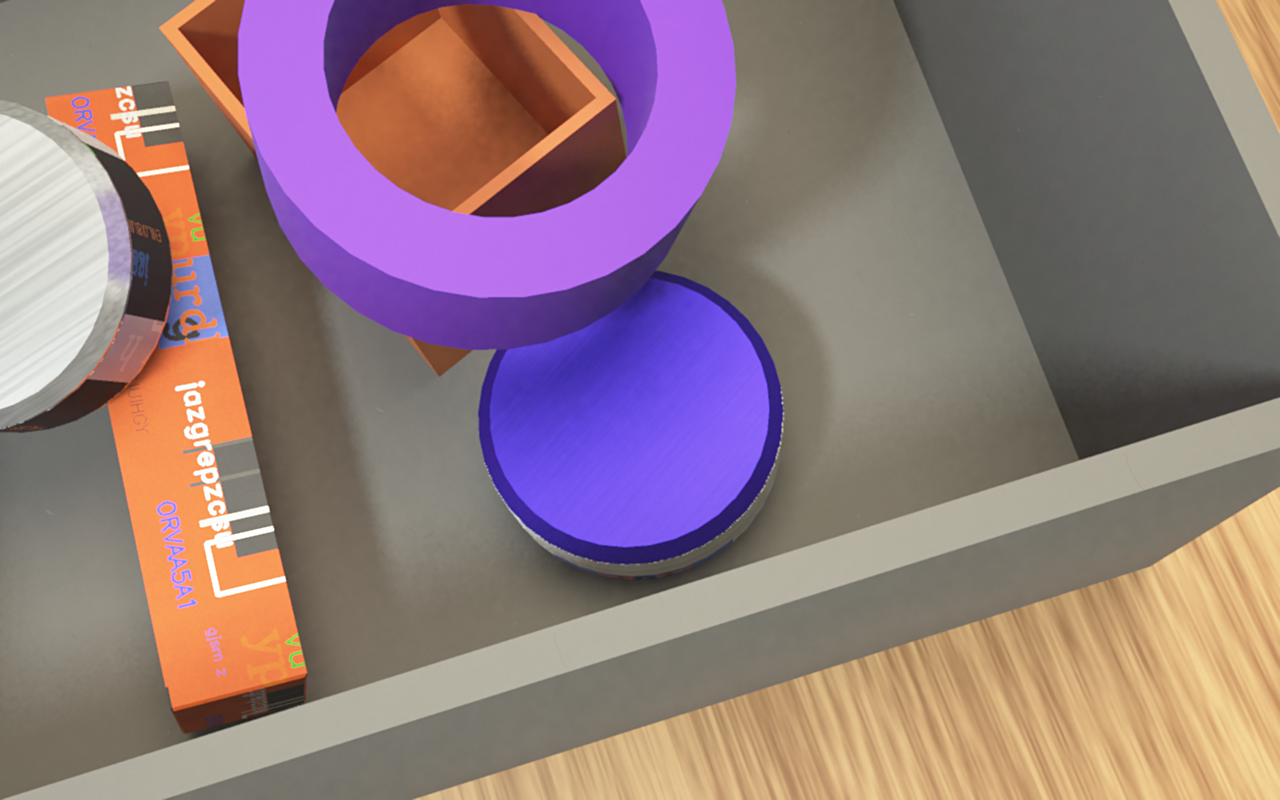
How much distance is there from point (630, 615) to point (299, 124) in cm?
14.1

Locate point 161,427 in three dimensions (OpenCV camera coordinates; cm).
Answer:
(-13.0, 0.7, 39.5)

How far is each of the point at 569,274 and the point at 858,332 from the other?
0.461ft

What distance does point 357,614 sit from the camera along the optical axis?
16.75 inches

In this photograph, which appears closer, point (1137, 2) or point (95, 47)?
point (1137, 2)

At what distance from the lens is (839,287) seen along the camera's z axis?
44.3cm

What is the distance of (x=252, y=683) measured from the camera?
37.7cm

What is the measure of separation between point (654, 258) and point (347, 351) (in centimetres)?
13.8

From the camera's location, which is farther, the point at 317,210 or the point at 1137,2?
the point at 317,210

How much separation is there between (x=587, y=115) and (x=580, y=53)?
0.332 feet

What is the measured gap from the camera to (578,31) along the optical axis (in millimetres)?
383

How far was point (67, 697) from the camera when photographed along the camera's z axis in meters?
0.425

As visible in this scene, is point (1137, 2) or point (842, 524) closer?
point (1137, 2)

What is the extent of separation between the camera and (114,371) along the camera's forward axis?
0.378 metres

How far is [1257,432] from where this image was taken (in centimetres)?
25.4

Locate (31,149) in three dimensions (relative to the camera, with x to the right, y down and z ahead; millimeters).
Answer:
(-152, -63, 364)

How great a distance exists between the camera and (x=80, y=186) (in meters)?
0.363

